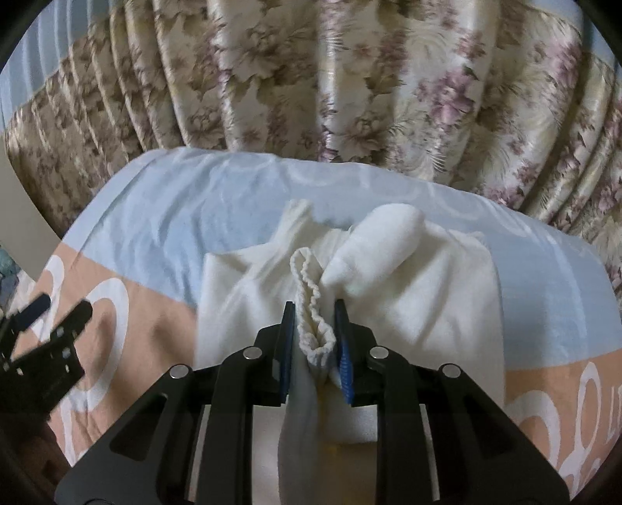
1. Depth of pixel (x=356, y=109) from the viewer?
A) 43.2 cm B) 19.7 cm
A
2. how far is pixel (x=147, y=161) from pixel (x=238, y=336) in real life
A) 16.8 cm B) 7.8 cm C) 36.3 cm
C
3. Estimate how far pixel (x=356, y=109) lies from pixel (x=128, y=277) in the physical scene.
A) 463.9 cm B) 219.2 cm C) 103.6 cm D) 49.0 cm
D
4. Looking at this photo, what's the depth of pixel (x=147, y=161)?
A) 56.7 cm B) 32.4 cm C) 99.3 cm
B
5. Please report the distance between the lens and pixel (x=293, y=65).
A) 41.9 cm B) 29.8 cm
A
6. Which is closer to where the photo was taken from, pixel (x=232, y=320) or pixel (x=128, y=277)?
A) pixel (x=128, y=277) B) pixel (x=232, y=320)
B
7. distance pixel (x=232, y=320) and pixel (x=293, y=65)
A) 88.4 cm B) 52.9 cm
B
